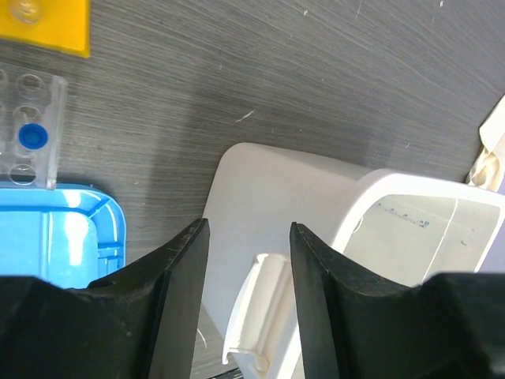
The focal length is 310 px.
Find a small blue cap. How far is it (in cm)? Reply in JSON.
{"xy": [32, 136], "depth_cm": 15.6}
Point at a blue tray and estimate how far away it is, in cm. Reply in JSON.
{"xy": [64, 234], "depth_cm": 25.3}
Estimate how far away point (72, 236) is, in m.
0.26
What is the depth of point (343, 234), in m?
0.18
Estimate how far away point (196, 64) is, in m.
0.27
